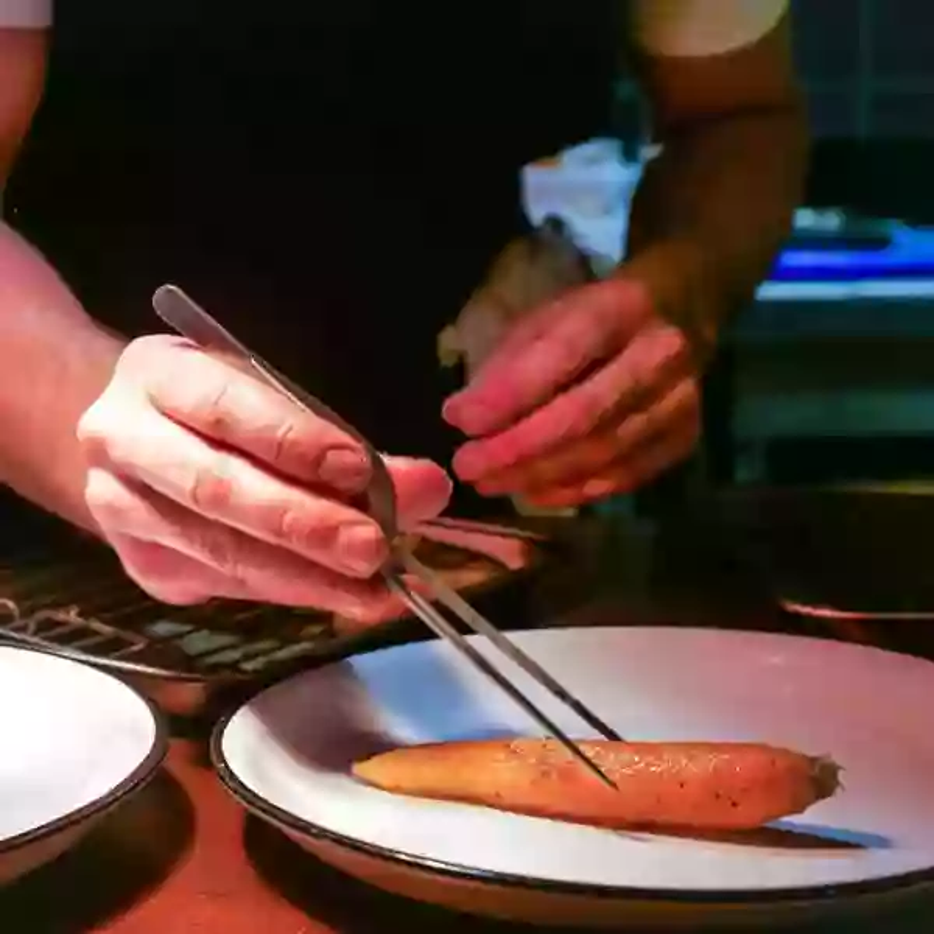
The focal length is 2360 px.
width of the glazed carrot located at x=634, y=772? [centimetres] roughly 2.4cm
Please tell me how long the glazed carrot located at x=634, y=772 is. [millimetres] roughly 145mm
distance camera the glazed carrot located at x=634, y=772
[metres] roughly 0.714m
